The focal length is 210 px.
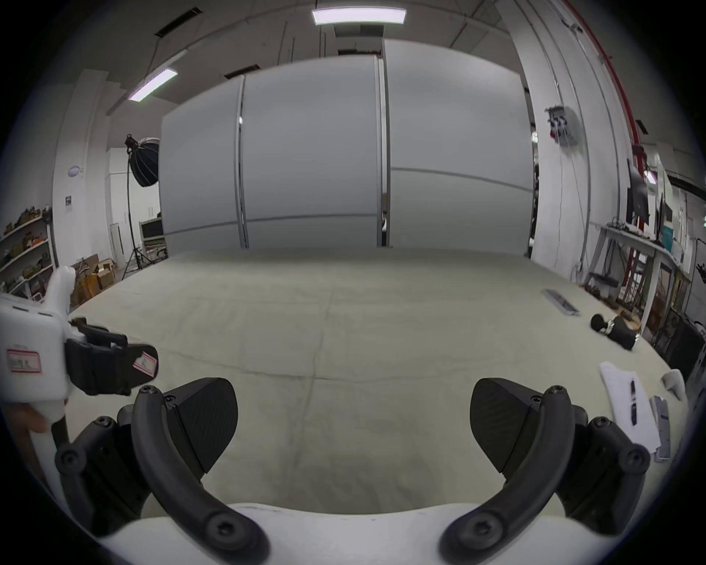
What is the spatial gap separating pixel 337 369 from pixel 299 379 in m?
0.054

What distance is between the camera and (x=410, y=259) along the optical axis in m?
0.775

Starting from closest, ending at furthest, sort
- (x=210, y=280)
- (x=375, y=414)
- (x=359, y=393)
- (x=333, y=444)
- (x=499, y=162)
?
(x=333, y=444) → (x=375, y=414) → (x=359, y=393) → (x=210, y=280) → (x=499, y=162)

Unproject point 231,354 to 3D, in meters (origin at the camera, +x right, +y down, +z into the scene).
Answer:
(-0.197, 0.115, 0.291)

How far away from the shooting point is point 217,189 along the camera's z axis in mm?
1268

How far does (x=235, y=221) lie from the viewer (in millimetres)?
1355

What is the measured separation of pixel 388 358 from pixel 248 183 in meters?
1.488

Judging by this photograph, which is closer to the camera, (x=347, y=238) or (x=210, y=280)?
(x=210, y=280)

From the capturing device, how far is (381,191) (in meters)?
1.253

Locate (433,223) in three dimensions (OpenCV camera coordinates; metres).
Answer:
(0.537, -0.394, 1.292)

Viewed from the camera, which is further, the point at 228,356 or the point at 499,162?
the point at 499,162

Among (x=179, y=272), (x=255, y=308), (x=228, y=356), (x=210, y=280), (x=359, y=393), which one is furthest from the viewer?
(x=179, y=272)

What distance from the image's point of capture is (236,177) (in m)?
1.233

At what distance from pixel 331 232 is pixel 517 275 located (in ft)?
3.621

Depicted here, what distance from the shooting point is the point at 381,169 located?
1199mm

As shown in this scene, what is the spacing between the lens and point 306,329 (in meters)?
0.362

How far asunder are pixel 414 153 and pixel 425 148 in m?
0.086

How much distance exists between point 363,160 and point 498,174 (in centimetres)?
97.1

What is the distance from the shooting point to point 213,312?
1.329 ft

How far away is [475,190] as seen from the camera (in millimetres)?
1186

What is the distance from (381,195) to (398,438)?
1310 mm

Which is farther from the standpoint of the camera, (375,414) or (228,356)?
(228,356)

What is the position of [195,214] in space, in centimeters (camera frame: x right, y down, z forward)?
(-128.2, -55.9, 134.0)
